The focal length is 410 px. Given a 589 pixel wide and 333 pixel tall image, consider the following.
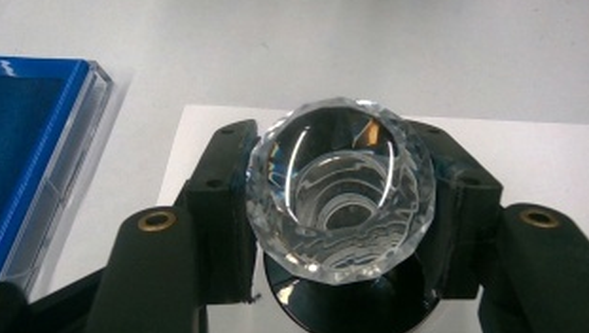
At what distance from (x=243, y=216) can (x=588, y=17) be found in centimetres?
14.9

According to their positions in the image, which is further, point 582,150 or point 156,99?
point 156,99

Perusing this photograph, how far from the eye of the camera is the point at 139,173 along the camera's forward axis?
15.6 cm

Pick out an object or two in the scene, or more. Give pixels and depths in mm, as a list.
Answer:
- small white sheet (519,163): 131 mm
- faceted crystal knob (341,188): 91 mm

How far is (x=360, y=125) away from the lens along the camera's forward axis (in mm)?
97

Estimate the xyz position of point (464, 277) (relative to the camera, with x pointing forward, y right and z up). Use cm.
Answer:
(8.5, 3.6, -2.4)

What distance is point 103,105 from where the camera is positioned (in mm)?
171

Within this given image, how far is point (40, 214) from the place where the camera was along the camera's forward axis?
0.15 meters

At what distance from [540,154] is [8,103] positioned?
195mm

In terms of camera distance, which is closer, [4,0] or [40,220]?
[40,220]

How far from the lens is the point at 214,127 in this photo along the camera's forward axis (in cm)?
15.9

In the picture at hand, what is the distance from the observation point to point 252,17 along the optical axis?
0.587 feet

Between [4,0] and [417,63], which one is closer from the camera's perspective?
[417,63]

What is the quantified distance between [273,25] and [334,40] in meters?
0.03

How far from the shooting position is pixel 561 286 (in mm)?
58

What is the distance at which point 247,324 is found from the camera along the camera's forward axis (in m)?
0.13

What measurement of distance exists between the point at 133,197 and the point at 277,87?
68 millimetres

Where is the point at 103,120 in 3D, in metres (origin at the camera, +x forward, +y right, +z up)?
(0.170, -0.078, 0.019)
